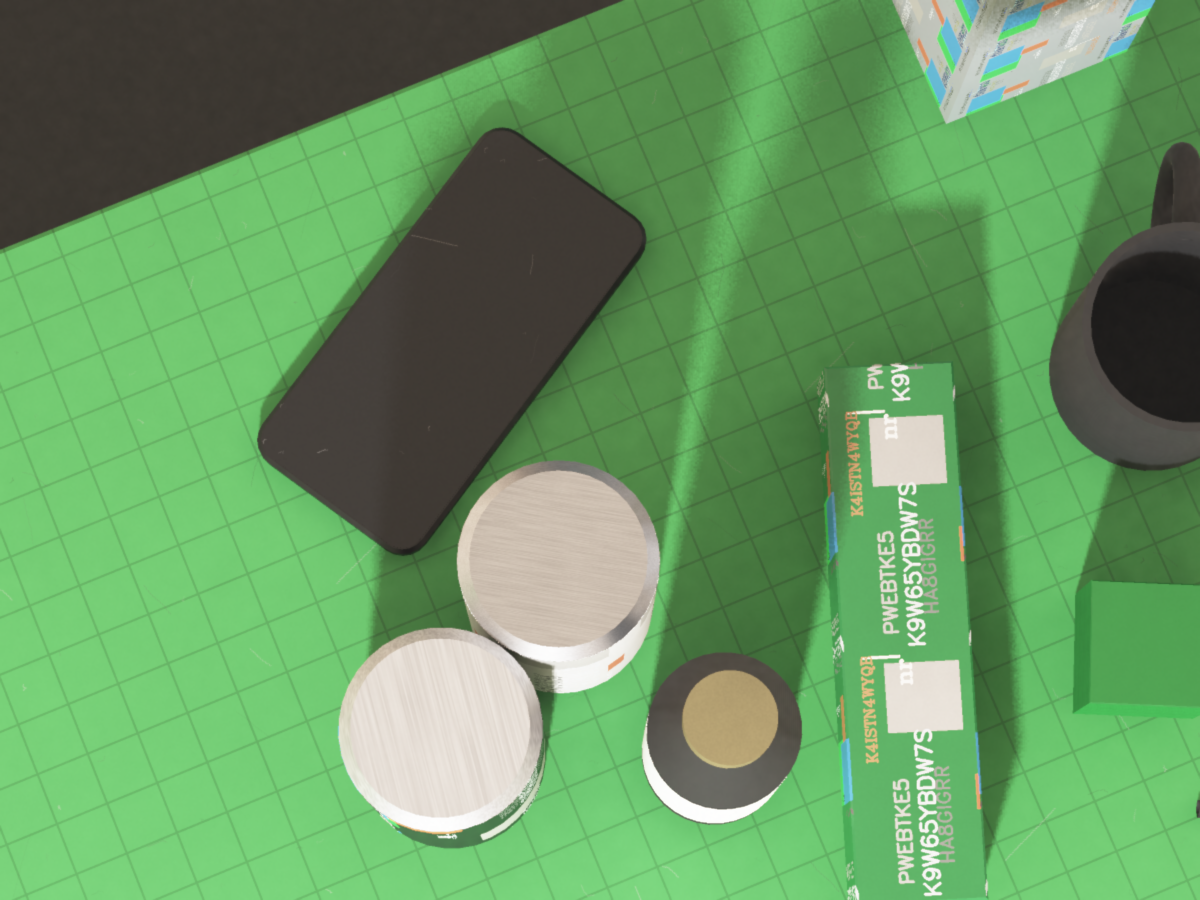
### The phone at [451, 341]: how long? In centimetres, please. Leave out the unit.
15.0

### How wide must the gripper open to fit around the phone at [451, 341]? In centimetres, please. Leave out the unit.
7.3

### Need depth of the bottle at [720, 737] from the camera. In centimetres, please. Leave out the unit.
114.6

